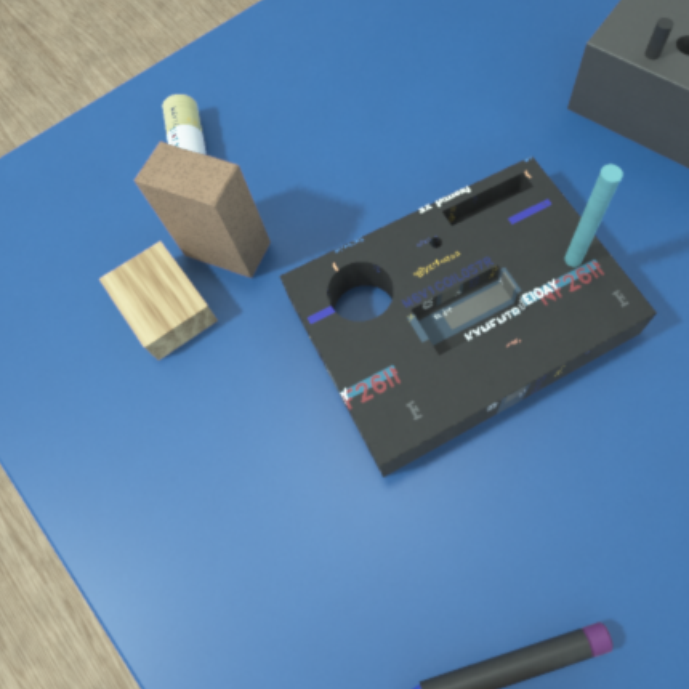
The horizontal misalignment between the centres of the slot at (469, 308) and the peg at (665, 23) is 0.158 m.
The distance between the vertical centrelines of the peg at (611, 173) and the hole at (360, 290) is 0.098 m.
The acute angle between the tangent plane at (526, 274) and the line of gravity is 90°.
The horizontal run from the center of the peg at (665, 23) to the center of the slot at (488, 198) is 0.107 m.
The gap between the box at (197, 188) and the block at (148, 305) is 0.006 m.
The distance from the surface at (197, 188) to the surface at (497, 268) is 0.135 m.
